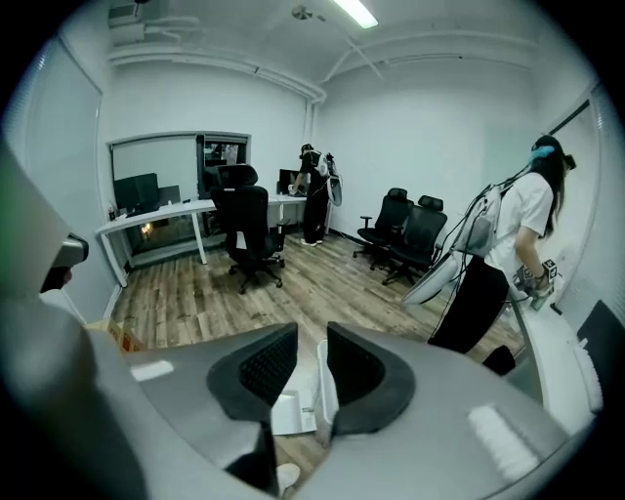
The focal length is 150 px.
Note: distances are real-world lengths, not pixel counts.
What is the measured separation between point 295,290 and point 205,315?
0.891m

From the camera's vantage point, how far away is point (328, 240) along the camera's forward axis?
2.834 metres

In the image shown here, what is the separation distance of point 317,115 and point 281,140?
3.595ft

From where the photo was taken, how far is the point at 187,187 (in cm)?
180.2

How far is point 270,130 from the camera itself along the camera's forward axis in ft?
6.964

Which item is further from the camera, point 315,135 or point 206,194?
point 315,135

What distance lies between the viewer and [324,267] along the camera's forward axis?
1982 millimetres

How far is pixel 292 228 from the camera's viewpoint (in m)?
3.359

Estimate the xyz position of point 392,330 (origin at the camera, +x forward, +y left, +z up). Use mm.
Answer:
(1121, -709, -706)

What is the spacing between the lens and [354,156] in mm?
2354

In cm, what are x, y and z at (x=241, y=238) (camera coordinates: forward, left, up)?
(118.8, 60.0, 10.4)

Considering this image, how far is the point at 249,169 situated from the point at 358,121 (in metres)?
2.428

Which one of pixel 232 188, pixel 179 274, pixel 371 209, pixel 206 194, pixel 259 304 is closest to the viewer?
pixel 232 188

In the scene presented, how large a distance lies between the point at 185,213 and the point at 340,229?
8.685ft

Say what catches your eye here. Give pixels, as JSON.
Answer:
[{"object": "handle", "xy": [322, 390]}]

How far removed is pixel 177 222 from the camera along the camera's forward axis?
7.119 feet

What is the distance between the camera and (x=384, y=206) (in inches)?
84.22

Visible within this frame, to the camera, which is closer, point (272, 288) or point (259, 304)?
point (259, 304)
